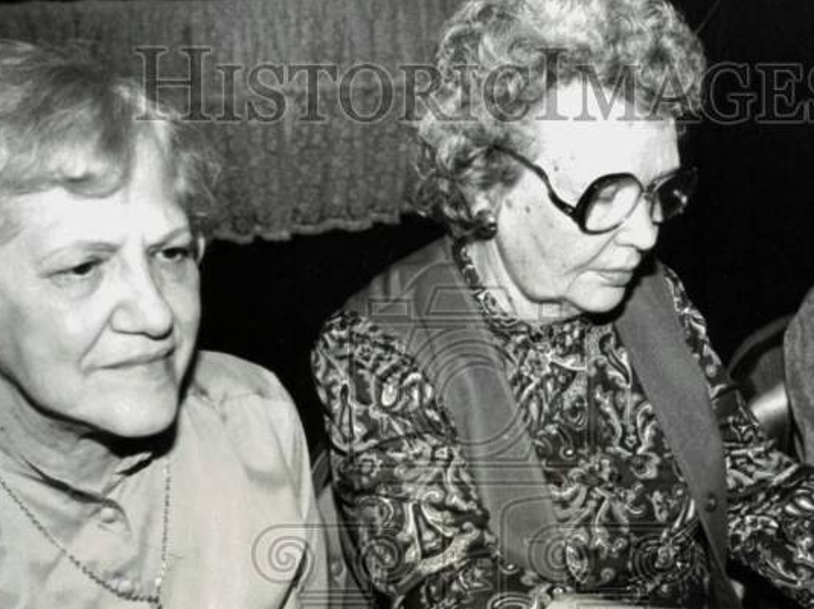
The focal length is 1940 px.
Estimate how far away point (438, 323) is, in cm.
164.1
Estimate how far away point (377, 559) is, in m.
1.574
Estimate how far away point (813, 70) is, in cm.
184.4
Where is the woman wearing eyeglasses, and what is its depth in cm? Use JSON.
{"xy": [583, 417], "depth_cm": 170.0}
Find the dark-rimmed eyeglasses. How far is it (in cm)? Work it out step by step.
Position in the image: (616, 197)
Opposite edges: (493, 148), (688, 201)
Size in pixels = √((688 − 493)² + (201 − 148)²) = 202 px
Physical size ≈ 17.2 cm
Distance = focal length × physical size ÷ size in pixels = 1940 × 17.2 ÷ 202 = 165.2 cm
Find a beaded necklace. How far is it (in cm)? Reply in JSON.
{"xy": [66, 551], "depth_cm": 142.7}
